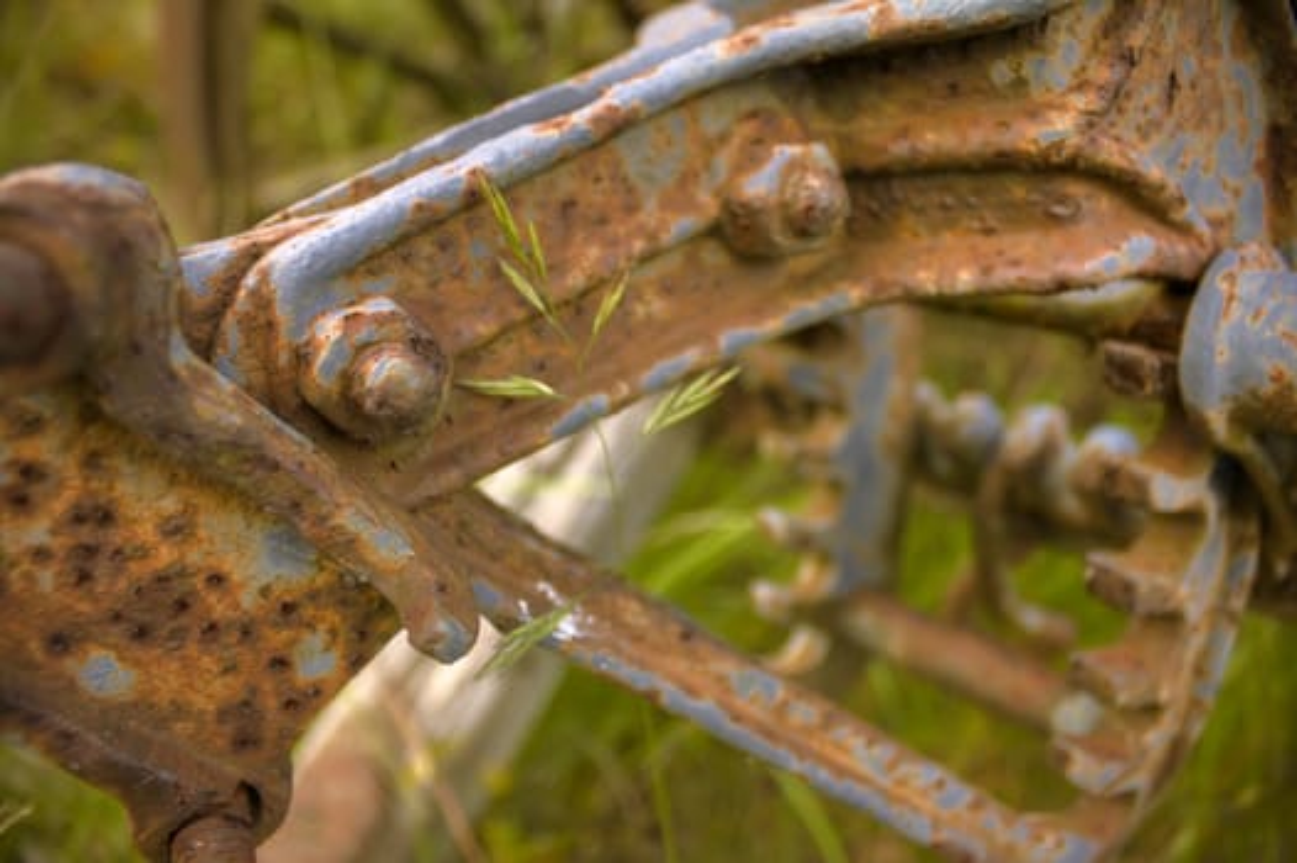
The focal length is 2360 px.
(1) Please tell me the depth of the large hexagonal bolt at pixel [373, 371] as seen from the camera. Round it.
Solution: Depth: 45 cm.
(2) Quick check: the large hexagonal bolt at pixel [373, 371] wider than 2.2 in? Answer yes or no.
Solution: no
